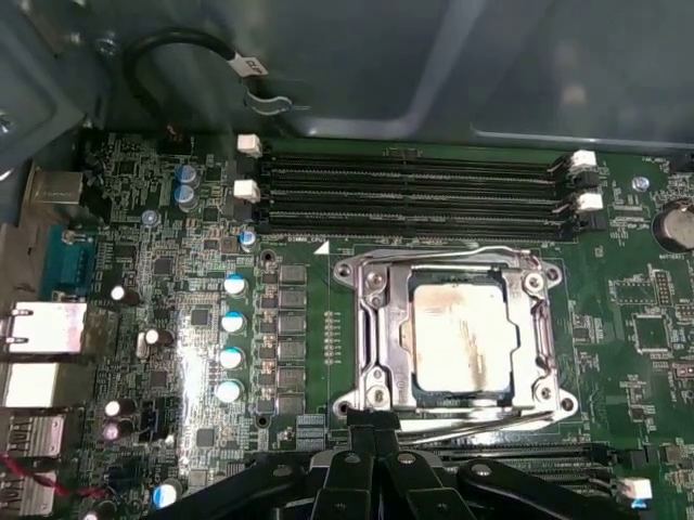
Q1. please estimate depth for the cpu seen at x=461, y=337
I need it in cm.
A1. 17.8cm

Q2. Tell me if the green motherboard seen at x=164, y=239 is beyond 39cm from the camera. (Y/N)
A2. N

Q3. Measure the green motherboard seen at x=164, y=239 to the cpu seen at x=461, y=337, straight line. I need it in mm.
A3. 132mm

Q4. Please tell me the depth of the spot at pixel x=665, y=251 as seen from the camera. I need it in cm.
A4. 20.6cm

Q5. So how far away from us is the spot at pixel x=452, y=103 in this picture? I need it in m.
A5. 0.180m

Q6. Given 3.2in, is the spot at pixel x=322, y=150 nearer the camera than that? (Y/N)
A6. N

